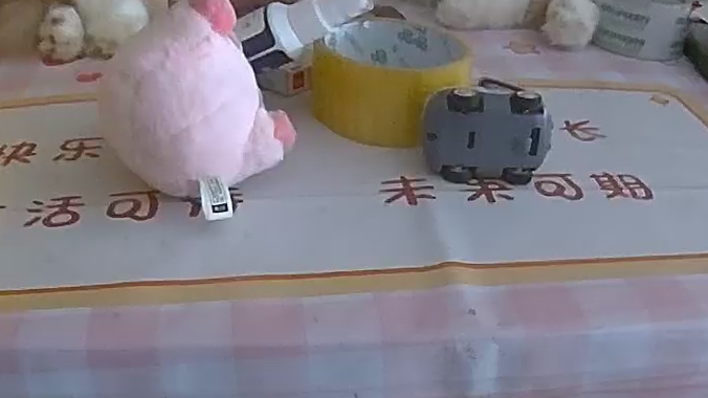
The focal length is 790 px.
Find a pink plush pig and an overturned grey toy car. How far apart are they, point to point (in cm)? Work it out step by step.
Pink plush pig: pixel (185, 109), depth ≈ 30.8 cm
Overturned grey toy car: pixel (483, 132), depth ≈ 35.0 cm
Difference in the image plane ≈ 12.9 cm
Depth difference = 35.0 - 30.8 = 4.2 cm
Total distance = sqrt(difference in the image plane^2 + depth difference^2) = sqrt(12.9^2 + 4.2^2) = 13.6 cm
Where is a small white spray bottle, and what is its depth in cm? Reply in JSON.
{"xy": [310, 19], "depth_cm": 38.4}
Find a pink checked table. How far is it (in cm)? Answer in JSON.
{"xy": [348, 361], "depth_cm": 27.6}
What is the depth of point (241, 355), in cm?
27.2
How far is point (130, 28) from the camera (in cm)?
49.8
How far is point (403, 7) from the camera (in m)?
0.591
